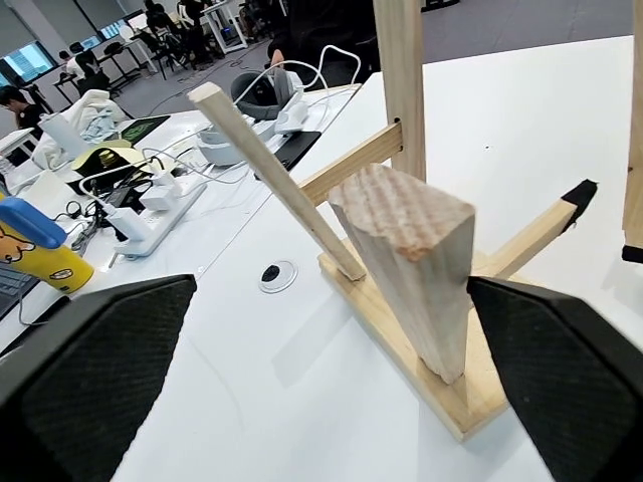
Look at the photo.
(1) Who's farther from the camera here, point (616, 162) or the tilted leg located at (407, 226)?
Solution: point (616, 162)
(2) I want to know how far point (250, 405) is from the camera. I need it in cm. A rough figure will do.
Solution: 31
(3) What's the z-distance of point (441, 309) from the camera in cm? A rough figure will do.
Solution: 11
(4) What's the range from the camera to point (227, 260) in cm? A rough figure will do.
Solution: 48
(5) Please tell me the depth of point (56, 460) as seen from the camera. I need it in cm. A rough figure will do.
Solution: 5
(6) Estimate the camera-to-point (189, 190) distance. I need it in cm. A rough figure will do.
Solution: 65
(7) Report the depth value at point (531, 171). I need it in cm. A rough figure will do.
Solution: 38
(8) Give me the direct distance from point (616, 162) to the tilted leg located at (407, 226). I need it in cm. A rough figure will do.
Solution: 42
